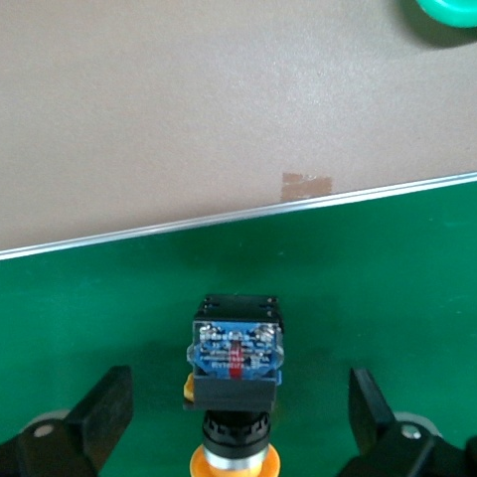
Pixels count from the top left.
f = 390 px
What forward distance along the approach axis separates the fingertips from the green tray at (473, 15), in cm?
Roughly 3.8cm ahead of the tips.
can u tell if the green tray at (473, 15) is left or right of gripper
Right, judging by the image.
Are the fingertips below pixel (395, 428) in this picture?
No.
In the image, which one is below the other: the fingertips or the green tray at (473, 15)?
In the image, the fingertips are below the green tray at (473, 15).
